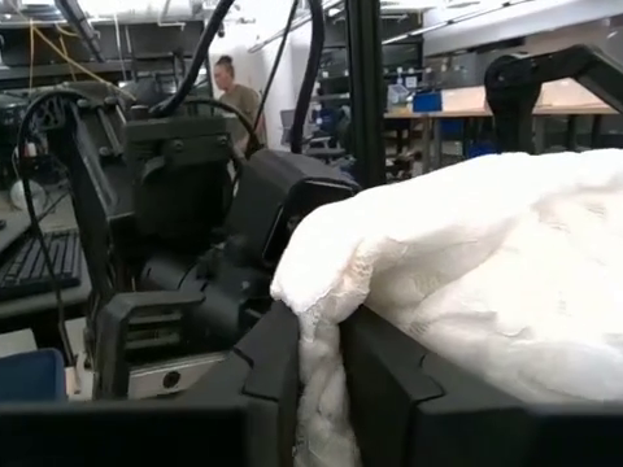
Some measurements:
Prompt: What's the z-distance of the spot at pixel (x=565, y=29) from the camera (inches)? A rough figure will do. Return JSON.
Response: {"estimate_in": 195}

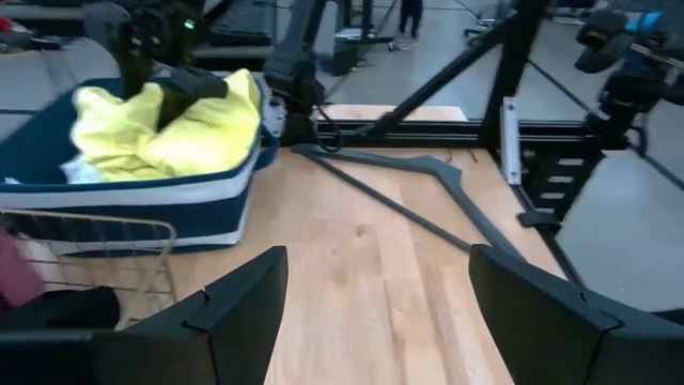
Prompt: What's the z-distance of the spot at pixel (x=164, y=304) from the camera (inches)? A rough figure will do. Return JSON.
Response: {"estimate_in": 15}

